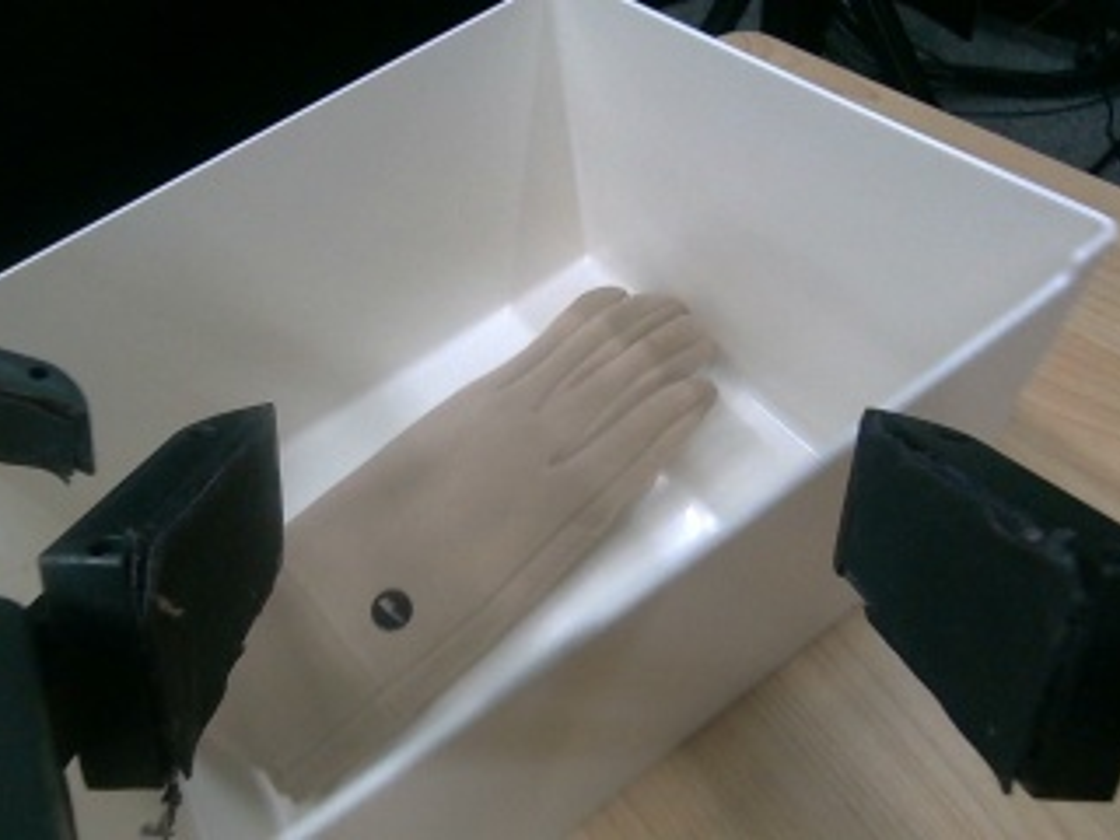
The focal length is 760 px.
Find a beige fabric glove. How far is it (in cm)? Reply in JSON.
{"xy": [432, 547], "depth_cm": 28.3}
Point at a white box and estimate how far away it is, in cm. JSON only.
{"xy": [575, 152], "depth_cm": 34.1}
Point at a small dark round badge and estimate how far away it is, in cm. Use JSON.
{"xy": [390, 603], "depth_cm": 27.8}
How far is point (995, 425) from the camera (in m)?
0.208
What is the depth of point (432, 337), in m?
0.373
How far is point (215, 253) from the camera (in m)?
0.285
